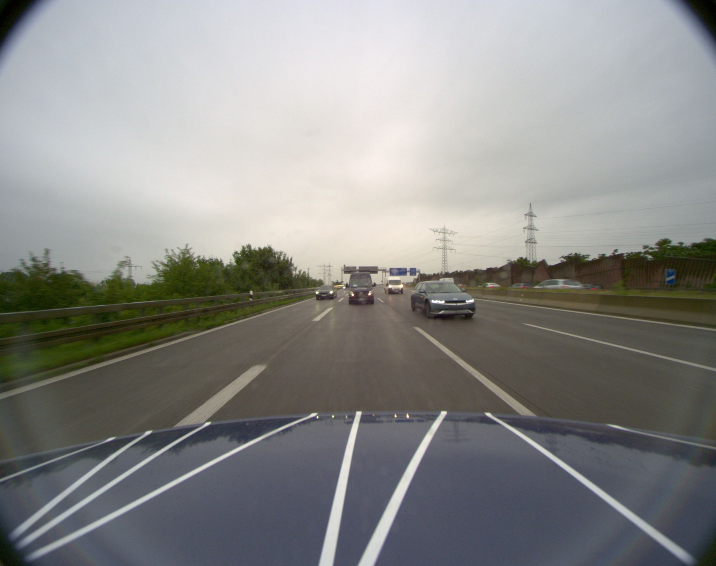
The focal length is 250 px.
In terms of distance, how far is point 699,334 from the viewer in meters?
6.99

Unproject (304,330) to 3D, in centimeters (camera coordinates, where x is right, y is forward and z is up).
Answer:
(-205, 936, -165)

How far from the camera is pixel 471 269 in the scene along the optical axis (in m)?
73.3

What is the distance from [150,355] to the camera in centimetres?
643

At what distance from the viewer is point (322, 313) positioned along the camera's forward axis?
14.2m

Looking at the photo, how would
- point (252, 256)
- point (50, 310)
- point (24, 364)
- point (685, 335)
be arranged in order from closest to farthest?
point (24, 364)
point (685, 335)
point (50, 310)
point (252, 256)

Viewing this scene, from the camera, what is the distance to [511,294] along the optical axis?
57.9ft

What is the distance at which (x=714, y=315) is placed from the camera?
294 inches

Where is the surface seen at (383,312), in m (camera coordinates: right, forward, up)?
(1.35, 13.98, -1.50)

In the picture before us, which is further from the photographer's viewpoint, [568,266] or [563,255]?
[563,255]

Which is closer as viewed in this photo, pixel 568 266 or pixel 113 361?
pixel 113 361

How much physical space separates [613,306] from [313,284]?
54.2 m

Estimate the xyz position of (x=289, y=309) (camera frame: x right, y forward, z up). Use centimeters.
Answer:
(-478, 1715, -160)

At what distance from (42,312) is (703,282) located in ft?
160

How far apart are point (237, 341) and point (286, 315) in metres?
6.08

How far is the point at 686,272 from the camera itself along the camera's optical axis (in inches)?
958

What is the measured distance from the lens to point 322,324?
1039 centimetres

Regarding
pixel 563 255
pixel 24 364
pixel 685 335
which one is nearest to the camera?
pixel 24 364

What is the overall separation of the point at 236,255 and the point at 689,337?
36.9m

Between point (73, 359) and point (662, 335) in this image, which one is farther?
point (662, 335)

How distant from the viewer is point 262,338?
8108mm

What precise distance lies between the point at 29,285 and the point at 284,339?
15.1 meters

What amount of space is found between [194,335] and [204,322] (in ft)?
6.69
